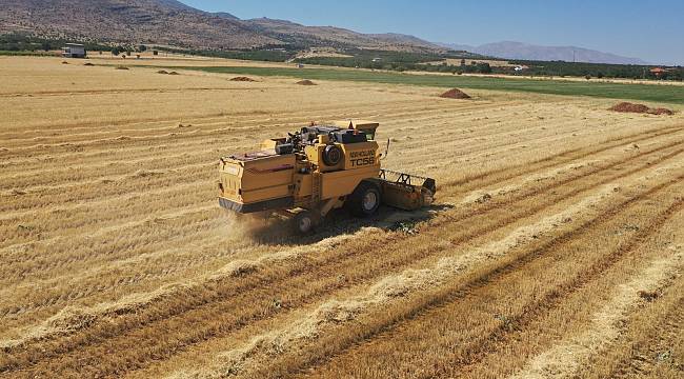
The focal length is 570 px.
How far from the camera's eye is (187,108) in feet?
108

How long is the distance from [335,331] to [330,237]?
3902mm

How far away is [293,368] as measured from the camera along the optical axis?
6871mm

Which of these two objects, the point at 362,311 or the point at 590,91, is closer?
the point at 362,311

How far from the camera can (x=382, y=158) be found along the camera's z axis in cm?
1795

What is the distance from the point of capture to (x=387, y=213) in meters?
13.4

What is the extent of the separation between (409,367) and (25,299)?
5.74 meters

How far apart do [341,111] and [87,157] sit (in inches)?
759

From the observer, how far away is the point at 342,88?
54.8 metres

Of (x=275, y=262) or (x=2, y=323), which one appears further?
(x=275, y=262)

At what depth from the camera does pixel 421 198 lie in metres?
13.5

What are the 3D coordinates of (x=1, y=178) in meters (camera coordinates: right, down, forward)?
(-9.33, -0.30, 15.62)

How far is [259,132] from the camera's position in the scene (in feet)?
84.4

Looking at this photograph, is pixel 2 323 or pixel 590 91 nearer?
pixel 2 323

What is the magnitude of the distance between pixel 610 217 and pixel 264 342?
963 cm

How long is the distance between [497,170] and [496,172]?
33cm

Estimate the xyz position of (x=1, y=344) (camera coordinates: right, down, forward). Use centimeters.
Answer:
(-427, 195, 714)

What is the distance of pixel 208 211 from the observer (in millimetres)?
13203

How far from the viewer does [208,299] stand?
859cm

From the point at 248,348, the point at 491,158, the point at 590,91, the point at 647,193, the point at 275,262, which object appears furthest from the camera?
the point at 590,91

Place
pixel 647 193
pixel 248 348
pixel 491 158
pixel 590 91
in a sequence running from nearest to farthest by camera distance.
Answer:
1. pixel 248 348
2. pixel 647 193
3. pixel 491 158
4. pixel 590 91

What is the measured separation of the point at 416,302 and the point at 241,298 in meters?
2.66

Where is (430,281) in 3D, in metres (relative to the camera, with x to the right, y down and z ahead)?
(1.47, 1.52, 9.43)
